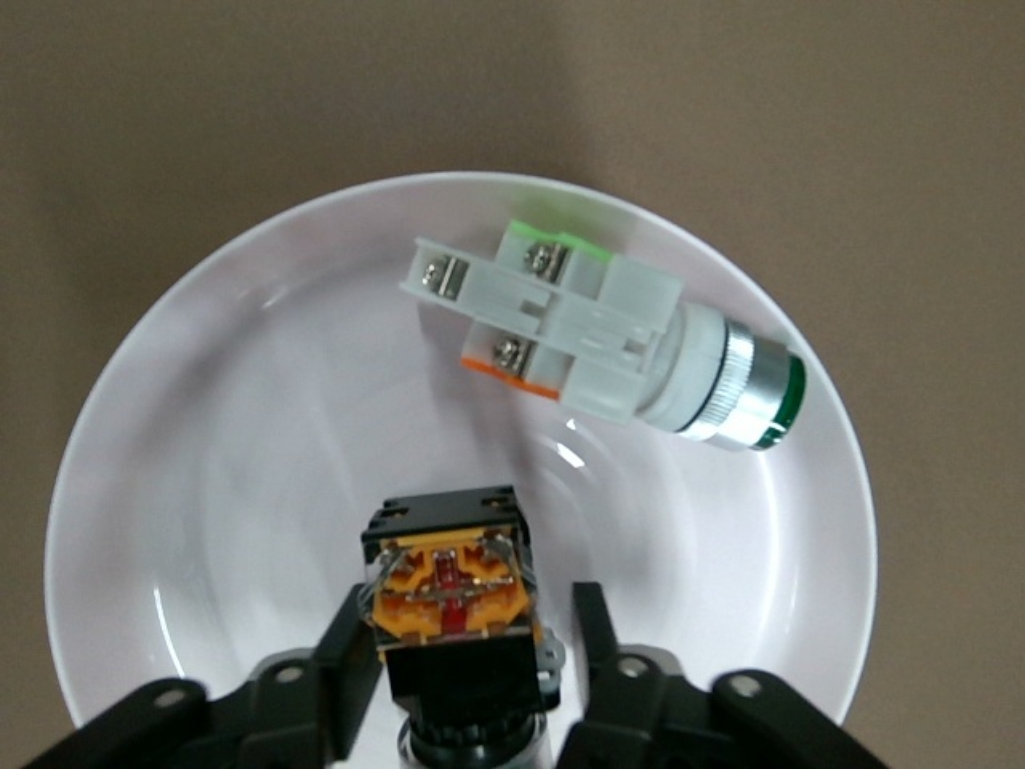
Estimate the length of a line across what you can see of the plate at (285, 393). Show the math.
Physical size ~ 17.0 cm
Opposite edges: (67, 449), (857, 446)
Size in pixels = sqrt((857 - 67)**2 + (449 - 446)**2) = 790 px
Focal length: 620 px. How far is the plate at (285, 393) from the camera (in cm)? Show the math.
Depth = focal length * physical size / size in pixels = 620 * 17.0 / 790 = 13.3 cm
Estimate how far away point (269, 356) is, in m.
0.142
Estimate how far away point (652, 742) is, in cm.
8.8
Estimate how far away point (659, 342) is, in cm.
11.6
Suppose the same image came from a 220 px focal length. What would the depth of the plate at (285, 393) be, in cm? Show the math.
Depth = focal length * physical size / size in pixels = 220 * 17.0 / 790 = 4.7 cm
